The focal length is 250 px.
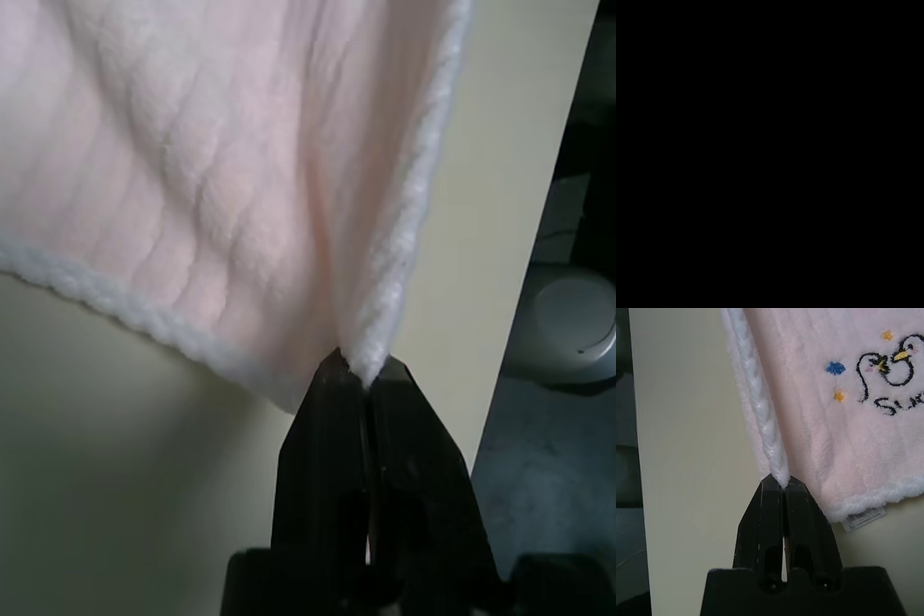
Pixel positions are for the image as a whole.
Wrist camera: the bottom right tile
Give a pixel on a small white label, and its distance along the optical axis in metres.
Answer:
(862, 518), 0.135 metres

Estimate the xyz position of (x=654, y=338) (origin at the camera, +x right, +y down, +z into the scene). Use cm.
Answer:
(-9.2, -9.9, 19.3)

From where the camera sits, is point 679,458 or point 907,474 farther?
point 679,458

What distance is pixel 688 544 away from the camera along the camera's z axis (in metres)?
0.157

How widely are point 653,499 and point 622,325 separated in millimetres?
388

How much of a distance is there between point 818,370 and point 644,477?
0.444 feet

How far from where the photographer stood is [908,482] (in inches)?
5.03

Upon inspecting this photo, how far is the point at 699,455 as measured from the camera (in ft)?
0.546

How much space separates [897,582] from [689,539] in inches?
4.70

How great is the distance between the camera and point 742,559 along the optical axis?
0.077 meters

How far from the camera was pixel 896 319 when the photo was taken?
0.144m

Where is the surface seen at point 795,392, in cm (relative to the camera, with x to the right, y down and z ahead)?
(1.4, -4.0, 14.7)

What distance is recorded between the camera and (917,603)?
0.420 ft

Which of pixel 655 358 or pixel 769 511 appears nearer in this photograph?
pixel 769 511

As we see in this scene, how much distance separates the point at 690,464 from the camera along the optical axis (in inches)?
6.55

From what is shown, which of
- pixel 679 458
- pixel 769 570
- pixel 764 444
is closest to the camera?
pixel 769 570

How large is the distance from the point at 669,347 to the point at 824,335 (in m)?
0.117

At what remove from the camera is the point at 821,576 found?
7.1 cm
